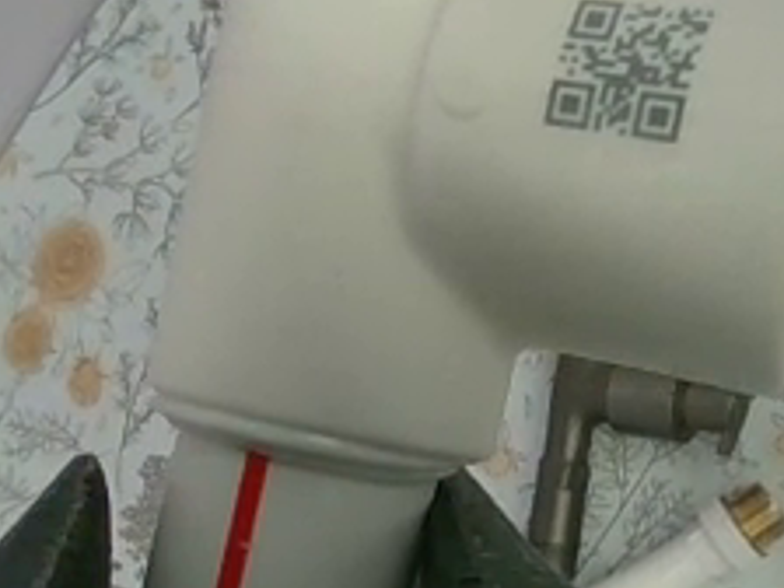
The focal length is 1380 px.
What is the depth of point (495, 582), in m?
0.110
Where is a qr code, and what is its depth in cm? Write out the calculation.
Location: (628, 50)
Endpoints: (563, 54), (690, 79)
Apparent size = sqrt((690 - 563)^2 + (79 - 54)^2) = 129 px
Real size: about 1.0 cm
Distance = focal length * real size / apparent size = 1380 * 1.0 / 129 = 10.7 cm
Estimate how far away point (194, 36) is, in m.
0.609
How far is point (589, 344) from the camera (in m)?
0.119
